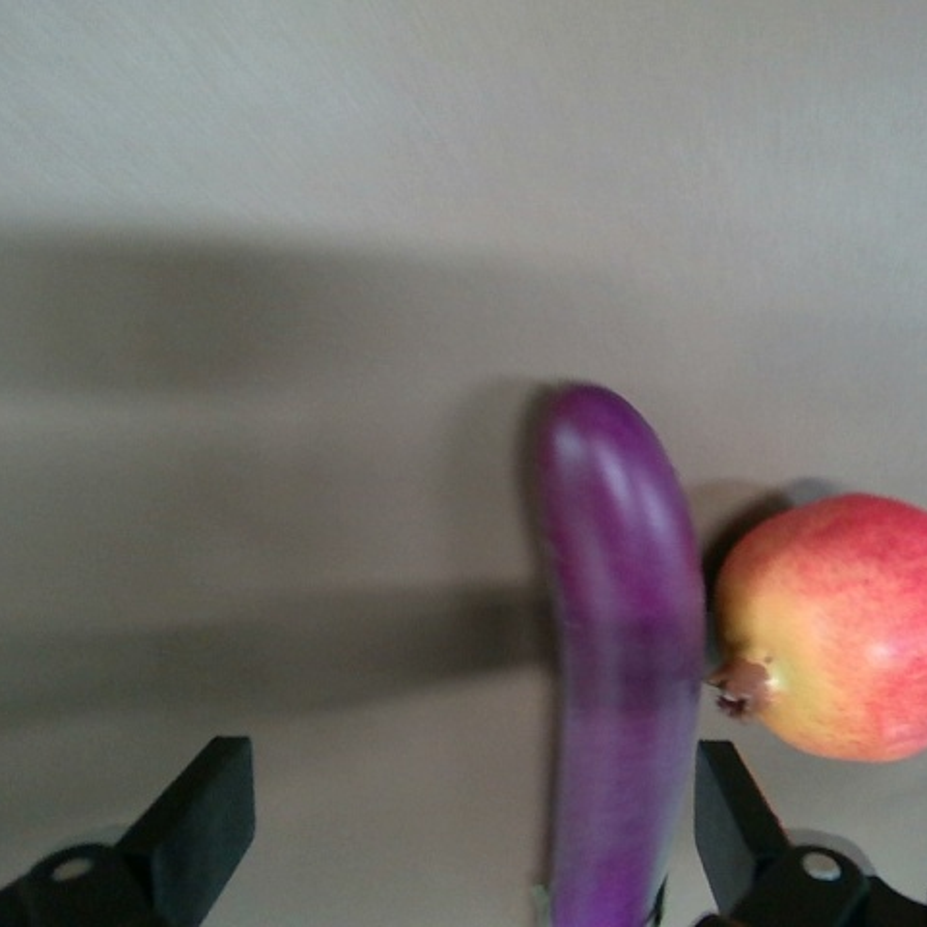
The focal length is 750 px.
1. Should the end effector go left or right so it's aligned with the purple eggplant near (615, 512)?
right
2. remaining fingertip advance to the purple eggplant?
2.6 cm
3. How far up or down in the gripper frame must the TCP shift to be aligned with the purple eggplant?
5.0 cm up
